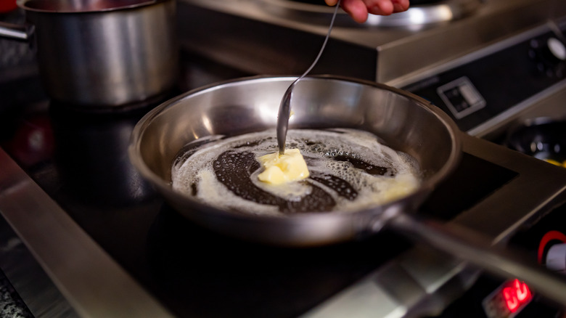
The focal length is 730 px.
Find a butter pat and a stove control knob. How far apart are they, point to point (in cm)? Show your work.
Butter pat: pixel (283, 167), depth ~ 56.5 cm
Stove control knob: pixel (548, 56), depth ~ 82.9 cm
Offset across the image ~ 32.4 cm
Depth offset = 82.9 - 56.5 = 26.4 cm
Straight-line distance = sqrt(offset across the image**2 + depth offset**2) = sqrt(32.4**2 + 26.4**2) = 41.8 cm
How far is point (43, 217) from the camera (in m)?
0.559
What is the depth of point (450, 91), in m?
0.748
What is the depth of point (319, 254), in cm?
52.5
